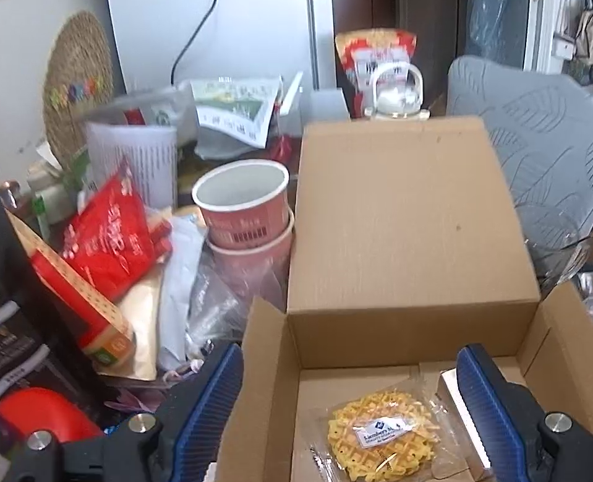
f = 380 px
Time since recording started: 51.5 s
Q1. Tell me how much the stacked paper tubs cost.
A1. Can't tell from the photo.

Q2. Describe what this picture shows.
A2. A gripper reaches toward an open cardboard box with a wrapped yellow waffle-like item inside, on a cluttered surface with bags, stacked tubs and other household items.

Q3. Need the farther of the red bag at (112, 229) and point (566, 156) from the camera.
A3. Point (566, 156).

Q4. How far would I have to move to get from the red bag at (112, 229) to point (551, 258) in a straight line?
A4. 465 mm.

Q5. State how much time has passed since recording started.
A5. 51.5 seconds have passed since recording started.

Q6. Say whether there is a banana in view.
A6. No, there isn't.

